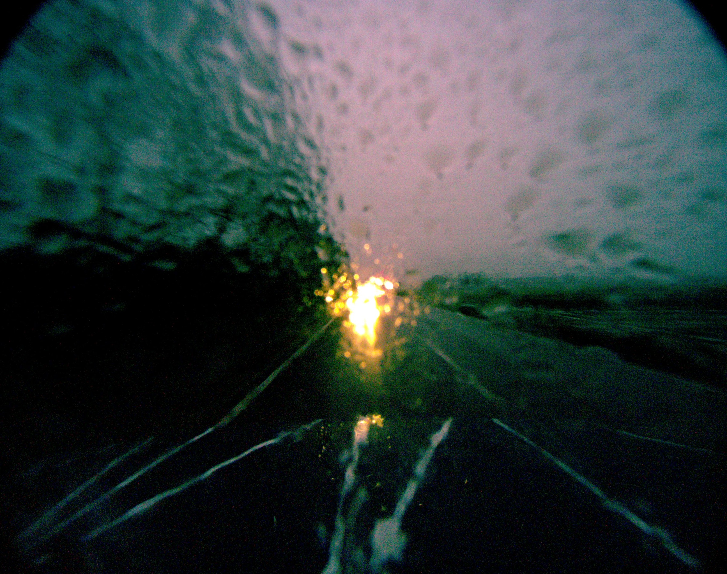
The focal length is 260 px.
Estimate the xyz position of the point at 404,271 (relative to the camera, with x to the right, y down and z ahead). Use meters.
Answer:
(0.41, -0.19, 2.63)

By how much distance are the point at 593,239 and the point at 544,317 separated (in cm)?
2394

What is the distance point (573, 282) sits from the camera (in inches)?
84.9

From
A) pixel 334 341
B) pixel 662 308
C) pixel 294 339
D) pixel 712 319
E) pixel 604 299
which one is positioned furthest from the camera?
pixel 604 299

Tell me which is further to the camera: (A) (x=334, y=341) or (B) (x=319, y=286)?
(B) (x=319, y=286)

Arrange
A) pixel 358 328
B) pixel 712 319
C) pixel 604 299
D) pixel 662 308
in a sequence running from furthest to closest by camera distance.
1. pixel 604 299
2. pixel 662 308
3. pixel 712 319
4. pixel 358 328

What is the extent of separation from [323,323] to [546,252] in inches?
452

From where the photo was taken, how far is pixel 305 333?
10381mm

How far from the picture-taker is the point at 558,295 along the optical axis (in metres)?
54.4

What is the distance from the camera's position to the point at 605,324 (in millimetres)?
17280

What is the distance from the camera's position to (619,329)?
15098mm

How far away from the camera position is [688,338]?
1244 centimetres

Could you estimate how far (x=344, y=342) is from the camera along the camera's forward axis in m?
7.92

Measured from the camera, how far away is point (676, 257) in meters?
1.73

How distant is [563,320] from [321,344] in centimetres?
2043

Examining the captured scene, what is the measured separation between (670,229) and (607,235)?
304mm

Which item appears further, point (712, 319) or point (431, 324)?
point (712, 319)

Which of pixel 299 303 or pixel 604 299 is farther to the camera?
pixel 604 299

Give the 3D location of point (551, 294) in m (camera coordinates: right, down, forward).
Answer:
(42.41, 1.10, 57.89)

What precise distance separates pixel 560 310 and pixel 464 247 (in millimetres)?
31861

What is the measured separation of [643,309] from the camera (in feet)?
87.4

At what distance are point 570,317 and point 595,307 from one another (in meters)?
14.2

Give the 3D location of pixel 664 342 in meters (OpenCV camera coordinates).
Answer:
(13.96, 2.44, 11.88)
